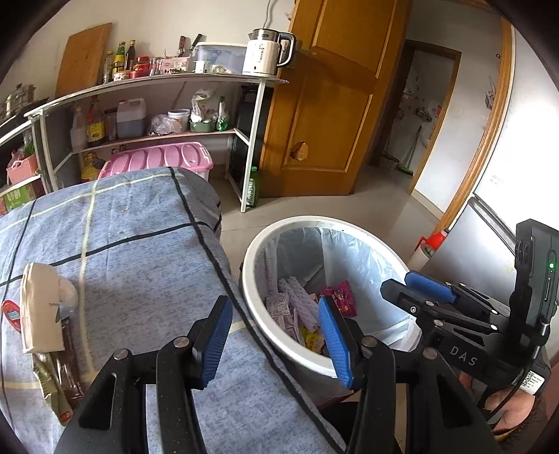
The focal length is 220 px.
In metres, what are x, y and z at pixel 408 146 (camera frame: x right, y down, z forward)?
(2.132, -1.591, 2.730)

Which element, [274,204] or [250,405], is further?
[274,204]

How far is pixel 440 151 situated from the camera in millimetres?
1629

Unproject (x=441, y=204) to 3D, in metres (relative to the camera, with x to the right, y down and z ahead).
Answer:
(1.810, -0.437, 1.829)

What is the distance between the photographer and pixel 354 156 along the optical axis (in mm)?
1354

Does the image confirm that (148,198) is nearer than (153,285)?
No

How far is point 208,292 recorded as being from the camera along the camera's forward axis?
0.648 feet

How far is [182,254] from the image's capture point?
0.731 feet

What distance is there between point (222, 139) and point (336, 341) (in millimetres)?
1354

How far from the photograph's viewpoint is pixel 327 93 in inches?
37.75

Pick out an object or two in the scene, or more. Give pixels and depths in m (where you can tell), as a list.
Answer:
- blanket (140, 227): 0.238 m
- bin (255, 251): 0.253 m
- green-gold wrapper (51, 388)
- dark brown wrapper (72, 363)
- beige carton (40, 307)
- crumpled clear bag (68, 292)

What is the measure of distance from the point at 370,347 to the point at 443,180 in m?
2.515

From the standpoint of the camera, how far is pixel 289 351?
172 millimetres

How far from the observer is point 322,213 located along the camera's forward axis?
52.65 inches

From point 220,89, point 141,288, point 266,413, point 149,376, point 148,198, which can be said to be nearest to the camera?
point 149,376

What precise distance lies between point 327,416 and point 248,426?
7.05 inches

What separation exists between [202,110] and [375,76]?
107.0 cm

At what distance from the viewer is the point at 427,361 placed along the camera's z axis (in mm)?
58
